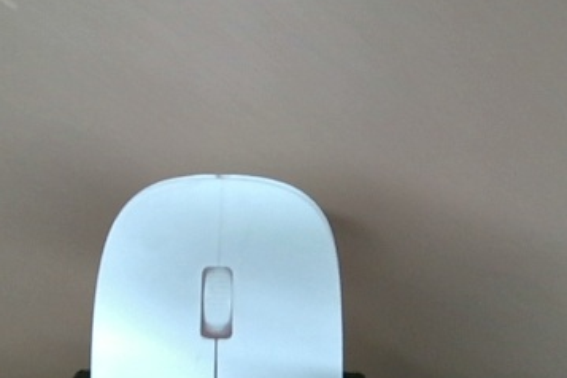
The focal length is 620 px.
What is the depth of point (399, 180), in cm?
22.3
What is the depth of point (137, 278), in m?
0.14
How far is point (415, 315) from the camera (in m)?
0.23
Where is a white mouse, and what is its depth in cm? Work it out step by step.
Position in the image: (215, 354)
Opposite edges: (91, 359), (340, 359)
Apparent size = 340 - 91 = 249 px
Actual size ≈ 5.6 cm
Depth = focal length · actual size / apparent size = 620 · 5.6 / 249 = 13.9 cm
